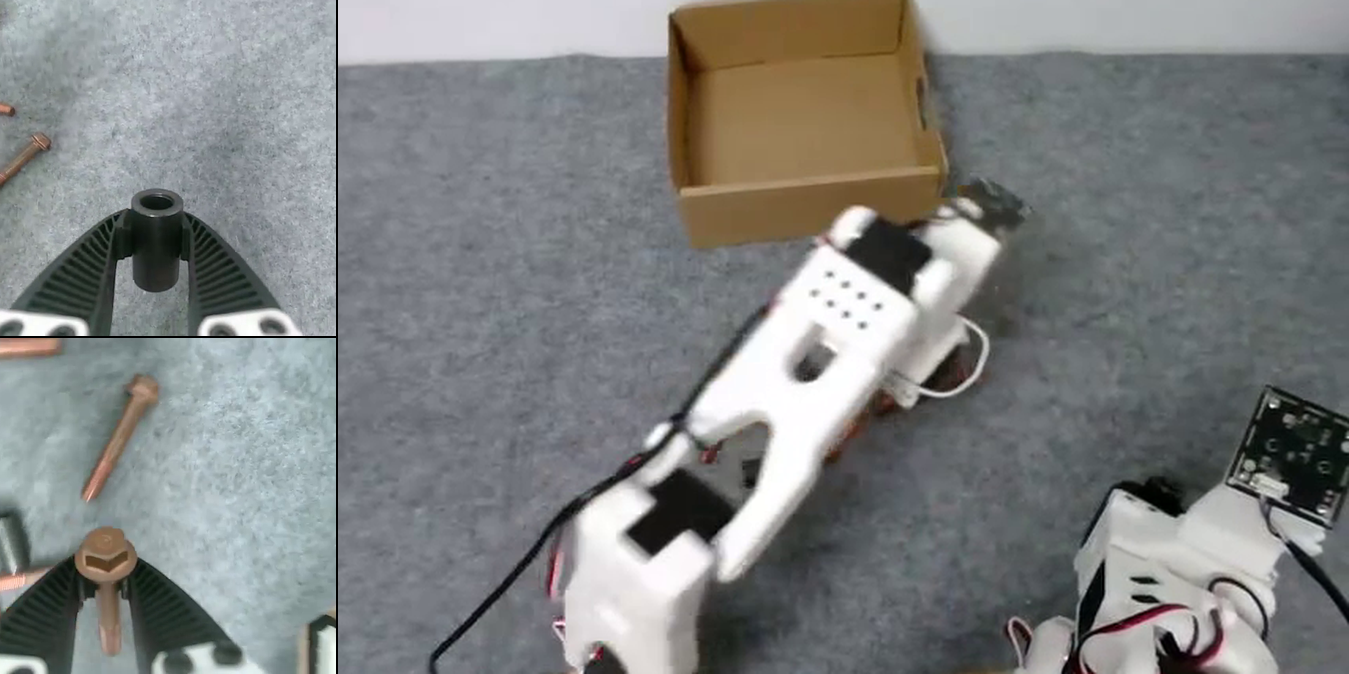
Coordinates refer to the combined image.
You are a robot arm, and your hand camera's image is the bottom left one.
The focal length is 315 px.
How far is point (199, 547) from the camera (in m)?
0.205
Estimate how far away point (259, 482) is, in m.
0.191
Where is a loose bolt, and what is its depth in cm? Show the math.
Pixel: (119, 435)
Edge pixels: (100, 491), (149, 376)
Apparent size = √((149 − 100)² + (491 − 376)²) = 125 px
Actual size ≈ 6.8 cm
Depth = focal length × actual size ÷ apparent size = 315 × 6.8 ÷ 125 = 17.1 cm
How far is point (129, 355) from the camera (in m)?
0.167
